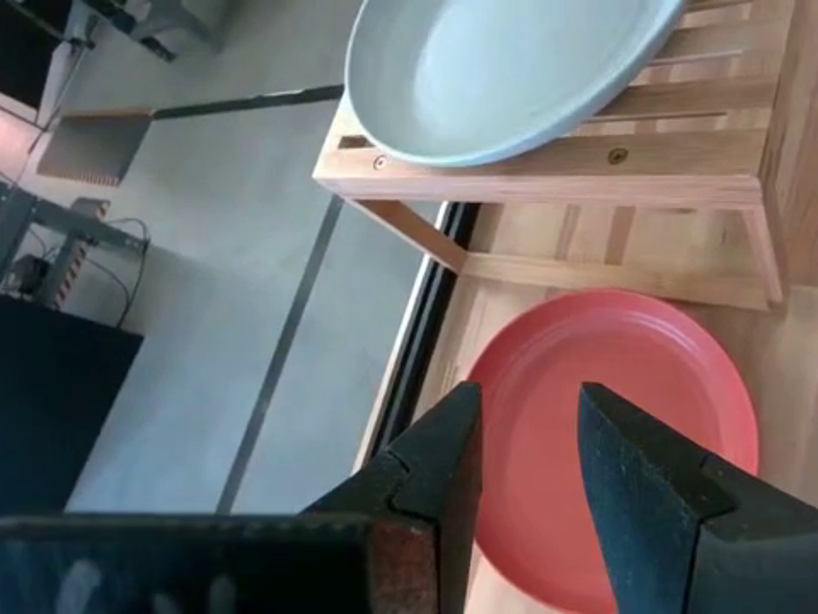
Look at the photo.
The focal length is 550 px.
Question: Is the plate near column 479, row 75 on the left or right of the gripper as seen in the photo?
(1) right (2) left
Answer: 2

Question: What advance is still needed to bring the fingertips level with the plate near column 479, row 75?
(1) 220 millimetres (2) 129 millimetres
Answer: 1

